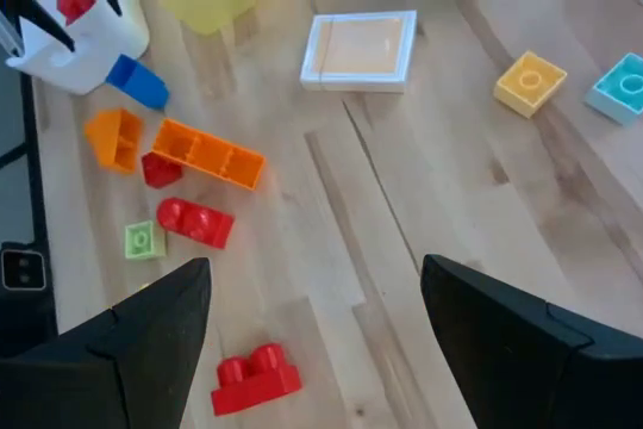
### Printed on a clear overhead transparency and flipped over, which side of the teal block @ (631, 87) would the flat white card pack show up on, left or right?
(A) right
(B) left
A

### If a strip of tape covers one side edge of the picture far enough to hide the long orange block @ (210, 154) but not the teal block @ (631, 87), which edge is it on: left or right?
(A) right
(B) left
B

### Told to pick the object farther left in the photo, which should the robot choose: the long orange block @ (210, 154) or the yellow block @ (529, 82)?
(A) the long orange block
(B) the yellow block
A

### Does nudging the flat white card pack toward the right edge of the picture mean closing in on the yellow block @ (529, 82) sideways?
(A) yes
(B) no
A

